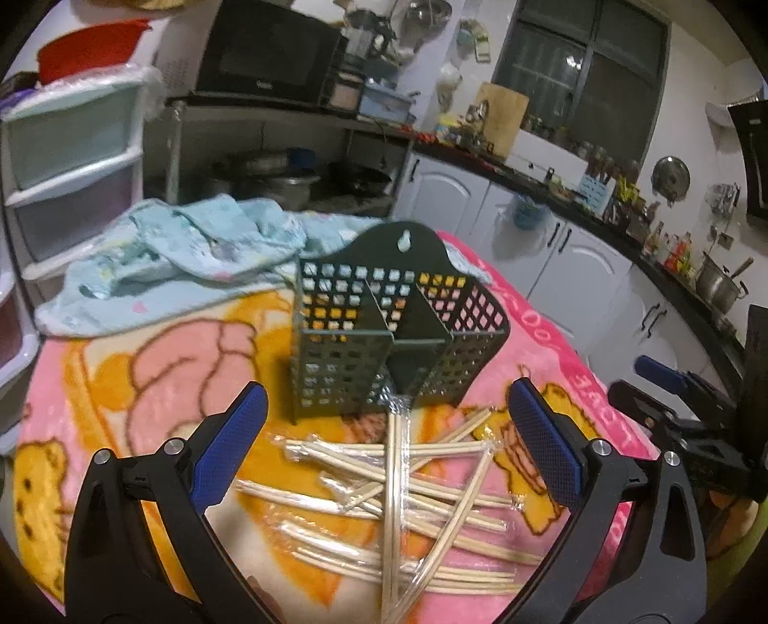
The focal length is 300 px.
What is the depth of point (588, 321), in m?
1.26
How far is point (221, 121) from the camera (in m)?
0.77
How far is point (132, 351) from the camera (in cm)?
22.0
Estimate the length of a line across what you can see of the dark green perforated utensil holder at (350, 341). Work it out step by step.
True size ≈ 14.9 cm
Edge pixels: (386, 222), (403, 395)
Apparent size = √((403 - 386)² + (395 - 222)²) = 174 px
